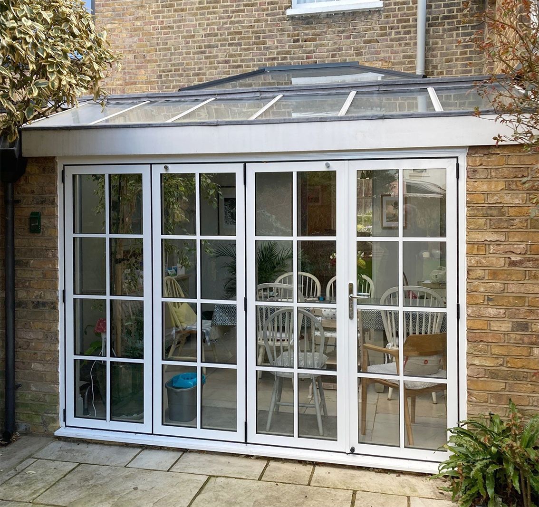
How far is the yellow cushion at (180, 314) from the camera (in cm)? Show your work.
Opposite edges: (170, 315), (196, 315)
Actual size ≈ 20.3 cm
Apparent size = 196 - 170 = 26 px
Focal length ≈ 540 px
Depth = focal length * actual size / apparent size = 540 * 20.3 / 26 = 421.6 cm
